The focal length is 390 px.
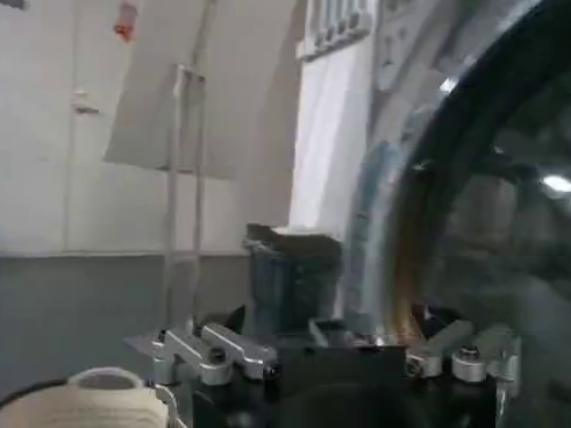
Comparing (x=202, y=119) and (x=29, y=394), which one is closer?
(x=29, y=394)

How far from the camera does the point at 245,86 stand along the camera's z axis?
140.5 centimetres

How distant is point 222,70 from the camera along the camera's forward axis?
4.348 feet

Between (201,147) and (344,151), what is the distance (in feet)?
1.991

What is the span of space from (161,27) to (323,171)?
2.796 ft

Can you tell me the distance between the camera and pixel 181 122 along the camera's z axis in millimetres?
1282

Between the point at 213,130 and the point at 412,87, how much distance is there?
1.070 meters

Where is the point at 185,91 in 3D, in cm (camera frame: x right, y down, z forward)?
(-31.6, -39.0, 126.0)

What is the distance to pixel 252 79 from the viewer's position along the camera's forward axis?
141.5cm

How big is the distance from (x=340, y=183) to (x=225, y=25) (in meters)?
0.740

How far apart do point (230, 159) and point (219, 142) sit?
85 mm

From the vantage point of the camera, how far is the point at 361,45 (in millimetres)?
1567

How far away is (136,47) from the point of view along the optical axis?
1132mm

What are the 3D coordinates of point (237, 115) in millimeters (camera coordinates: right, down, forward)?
(-170, -355, 1420)

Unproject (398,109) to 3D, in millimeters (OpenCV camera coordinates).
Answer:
(119, -109, 398)

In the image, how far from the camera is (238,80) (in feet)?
4.527

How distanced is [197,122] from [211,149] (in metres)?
0.110

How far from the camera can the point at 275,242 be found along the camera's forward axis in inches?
60.25

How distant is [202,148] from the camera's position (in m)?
1.345
